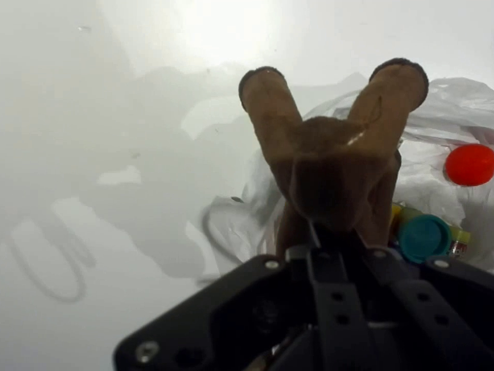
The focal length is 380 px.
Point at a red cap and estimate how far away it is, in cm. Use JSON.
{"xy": [471, 165], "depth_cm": 37.1}
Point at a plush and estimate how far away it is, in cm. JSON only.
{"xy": [324, 150], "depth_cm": 12.7}
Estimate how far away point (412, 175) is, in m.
0.409
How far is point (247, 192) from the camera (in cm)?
40.6
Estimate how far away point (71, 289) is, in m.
0.460
